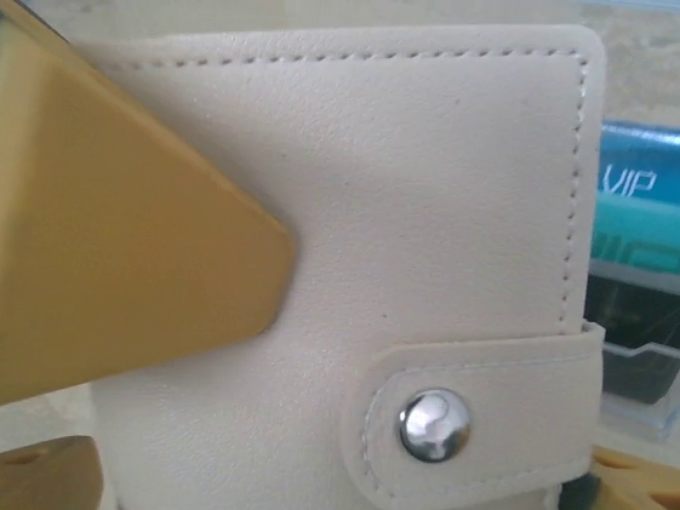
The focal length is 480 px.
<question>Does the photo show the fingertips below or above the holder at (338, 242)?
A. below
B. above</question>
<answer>A. below</answer>
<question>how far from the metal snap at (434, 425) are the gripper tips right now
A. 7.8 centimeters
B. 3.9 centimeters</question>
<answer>B. 3.9 centimeters</answer>
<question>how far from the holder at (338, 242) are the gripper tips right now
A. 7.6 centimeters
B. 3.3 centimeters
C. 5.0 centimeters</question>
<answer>C. 5.0 centimeters</answer>
